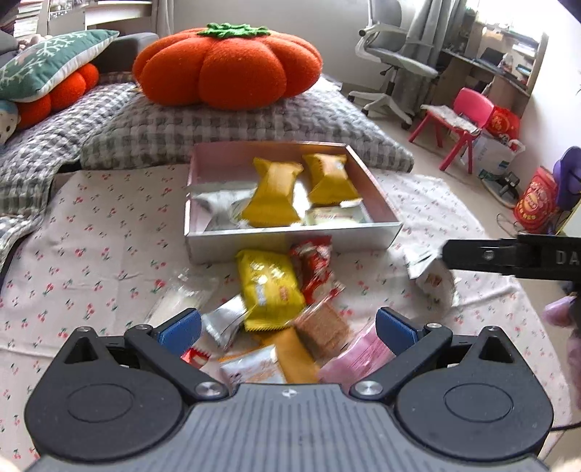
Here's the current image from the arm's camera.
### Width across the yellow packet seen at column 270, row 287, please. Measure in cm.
5.6 centimetres.

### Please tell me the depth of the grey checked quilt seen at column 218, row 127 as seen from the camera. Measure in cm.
40.2 centimetres.

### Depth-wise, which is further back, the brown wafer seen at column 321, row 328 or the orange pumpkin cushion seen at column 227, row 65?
The orange pumpkin cushion.

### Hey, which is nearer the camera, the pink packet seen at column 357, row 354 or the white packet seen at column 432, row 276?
The pink packet.

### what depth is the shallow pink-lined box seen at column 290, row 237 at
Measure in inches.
11.1 inches.

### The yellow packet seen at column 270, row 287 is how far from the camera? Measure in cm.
24.7 centimetres.

